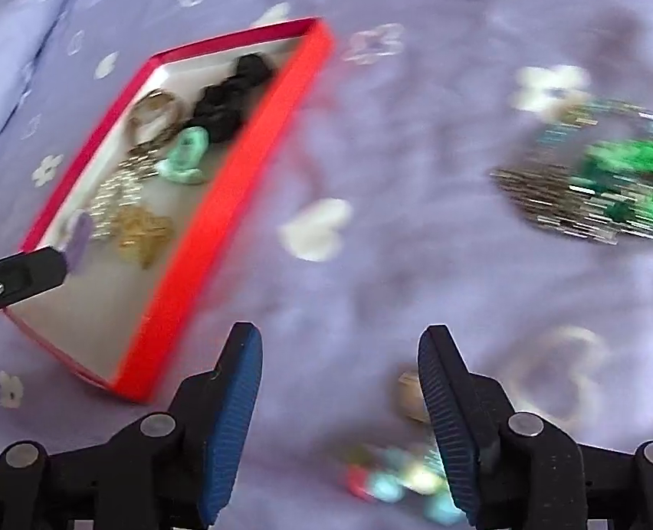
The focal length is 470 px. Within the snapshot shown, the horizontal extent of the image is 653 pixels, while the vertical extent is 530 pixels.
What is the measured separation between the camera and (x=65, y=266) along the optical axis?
0.644ft

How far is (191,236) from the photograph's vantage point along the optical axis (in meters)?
0.247

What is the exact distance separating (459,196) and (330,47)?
18.6 centimetres

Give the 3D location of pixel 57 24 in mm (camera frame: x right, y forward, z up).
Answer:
(-459, 627, 391)

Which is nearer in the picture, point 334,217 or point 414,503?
point 414,503

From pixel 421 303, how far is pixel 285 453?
0.082 meters

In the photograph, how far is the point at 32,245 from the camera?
358mm

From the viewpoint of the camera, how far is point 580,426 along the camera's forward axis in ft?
0.443

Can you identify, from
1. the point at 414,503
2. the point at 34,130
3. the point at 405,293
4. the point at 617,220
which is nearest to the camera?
the point at 414,503

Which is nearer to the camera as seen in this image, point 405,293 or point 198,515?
point 198,515

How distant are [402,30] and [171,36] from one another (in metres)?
0.292

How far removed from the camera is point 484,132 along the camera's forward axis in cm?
22.4

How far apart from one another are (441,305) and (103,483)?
5.87 inches

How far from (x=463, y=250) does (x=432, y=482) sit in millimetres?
100

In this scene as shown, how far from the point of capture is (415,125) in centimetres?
24.8

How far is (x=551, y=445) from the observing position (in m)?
0.073

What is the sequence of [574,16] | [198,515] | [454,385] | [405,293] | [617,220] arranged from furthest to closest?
[574,16] > [405,293] > [617,220] > [454,385] > [198,515]

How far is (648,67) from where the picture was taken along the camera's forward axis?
0.606 ft

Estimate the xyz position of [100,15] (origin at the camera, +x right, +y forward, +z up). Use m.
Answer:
(-0.331, 0.557, 0.350)

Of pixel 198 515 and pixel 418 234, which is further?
pixel 418 234

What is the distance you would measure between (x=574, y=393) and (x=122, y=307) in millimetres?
262

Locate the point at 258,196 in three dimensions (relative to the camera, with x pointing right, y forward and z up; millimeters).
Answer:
(-40, 278, 40)

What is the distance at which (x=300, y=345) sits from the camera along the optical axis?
0.207 metres
